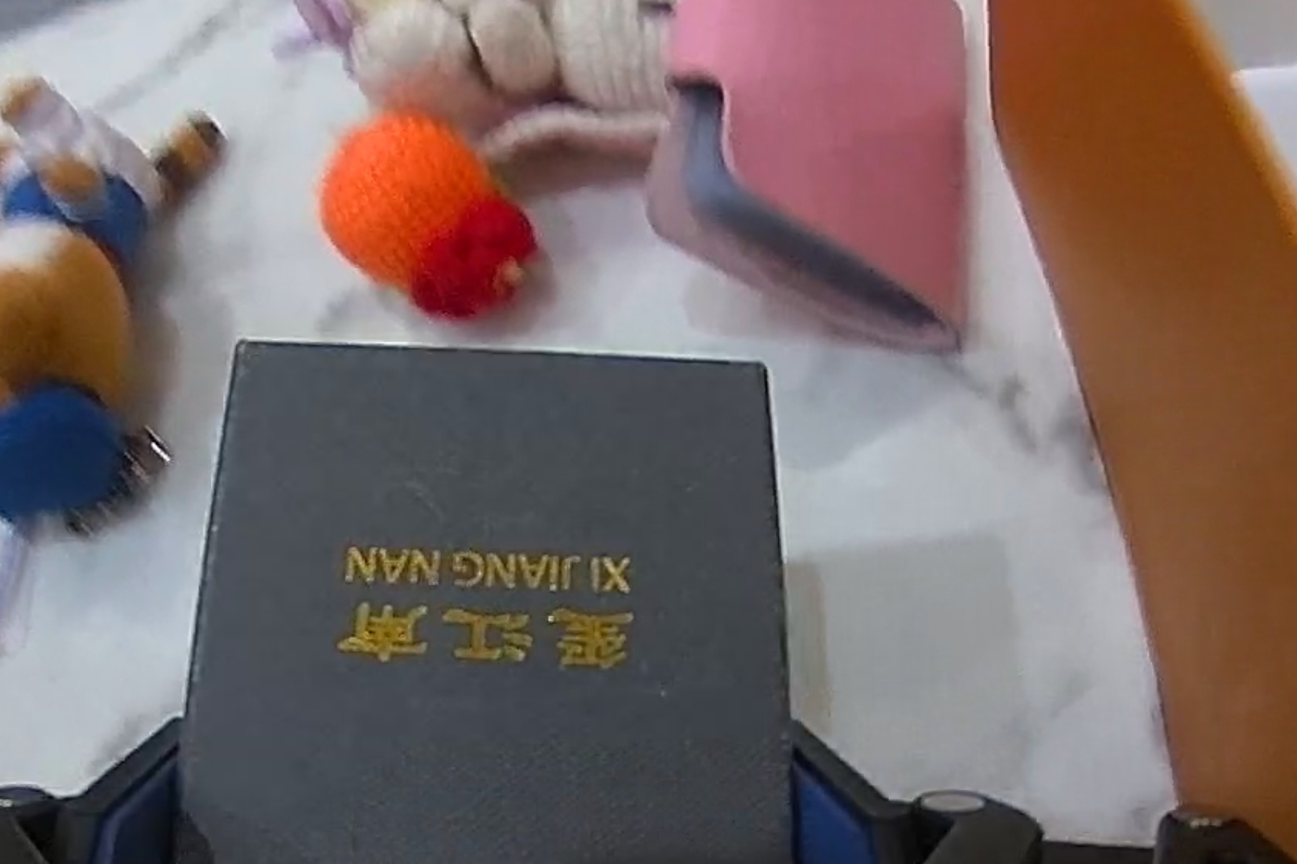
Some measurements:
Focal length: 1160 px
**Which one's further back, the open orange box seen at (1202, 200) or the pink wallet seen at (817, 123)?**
Of the open orange box seen at (1202, 200) and the pink wallet seen at (817, 123), the one with the larger depth is the pink wallet.

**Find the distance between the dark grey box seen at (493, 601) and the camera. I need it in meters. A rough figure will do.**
The range from the camera to the dark grey box seen at (493, 601) is 0.12 m.

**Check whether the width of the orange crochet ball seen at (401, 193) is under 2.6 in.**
Yes.

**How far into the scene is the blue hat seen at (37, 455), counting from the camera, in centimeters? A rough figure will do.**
The blue hat seen at (37, 455) appears at a camera distance of 27 cm.

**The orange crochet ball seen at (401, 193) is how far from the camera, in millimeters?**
In camera coordinates, the orange crochet ball seen at (401, 193) has a depth of 259 mm.

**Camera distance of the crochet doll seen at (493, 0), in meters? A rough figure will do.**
Relative to the camera, the crochet doll seen at (493, 0) sits at a depth of 0.26 m.

